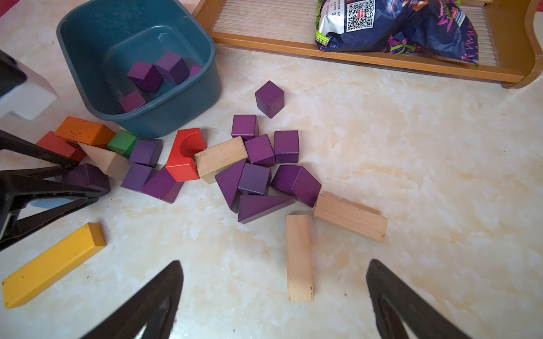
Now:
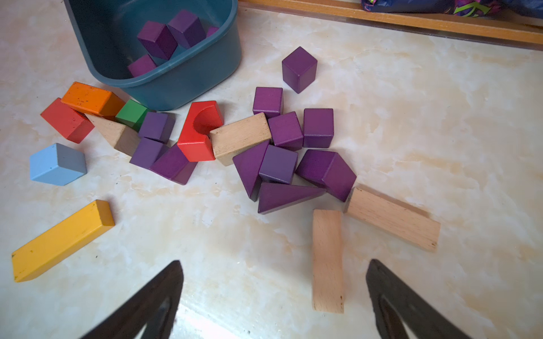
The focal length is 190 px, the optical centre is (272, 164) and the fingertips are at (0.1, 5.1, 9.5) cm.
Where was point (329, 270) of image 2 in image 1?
[300, 266]
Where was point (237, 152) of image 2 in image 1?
[219, 171]
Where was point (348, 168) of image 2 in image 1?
[314, 179]
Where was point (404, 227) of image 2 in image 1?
[359, 224]
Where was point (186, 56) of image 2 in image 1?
[173, 92]
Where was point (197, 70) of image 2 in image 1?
[182, 103]
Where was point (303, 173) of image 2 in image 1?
[276, 185]
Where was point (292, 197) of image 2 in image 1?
[267, 205]
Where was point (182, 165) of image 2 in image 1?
[170, 185]
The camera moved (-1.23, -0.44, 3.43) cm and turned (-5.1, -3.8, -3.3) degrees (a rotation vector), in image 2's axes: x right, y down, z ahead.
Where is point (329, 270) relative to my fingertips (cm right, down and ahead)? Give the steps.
Same point in image 1: (300, 266)
Lens distortion: small
Without the rotation = (300, 266) rotated by (5.1, 3.8, 3.3) degrees = (306, 248)
Parallax in x = 306 - 329 = -23 px
Pixels from centre = 306 - 272 = 34 px
Depth = (focal length * move right - pixels from centre * move ahead) / parallax = (190 * (-1.23) - 34 * 3.43) / (-23) = (-233.7 - 116.62) / (-23) = -350.32 / (-23) = 15.2 cm
Right of the camera ≈ 4.6 cm
Down from the camera ≈ 7.9 cm
Offset = (right, down, depth) - fingertips = (4.6, 7.9, 15.2) - (0.1, 5.1, 9.5) = (4.5, 2.8, 5.7) cm
Between the fingers? no
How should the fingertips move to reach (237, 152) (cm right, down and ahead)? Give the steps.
Same point in image 1: (219, 171)
Lens distortion: small
Without the rotation = (219, 171) rotated by (5.1, 3.8, 3.3) degrees = (232, 151)
Parallax in x = 232 - 237 = -5 px, too small to triangulate
Depth by eye ≈ 19.1 cm
Right of the camera = (x - centre x) * depth / focal length = (237 - 272) * 19.1 / 190 = -3.5 cm
Down from the camera = (y - centre y) * depth / focal length = (152 - 164) * 19.1 / 190 = -1.2 cm
Offset = (right, down, depth) - fingertips = (-3.5, -1.2, 19.1) - (0.1, 5.1, 9.5) = (-3.6, -6.3, 9.6) cm
Between the fingers? no
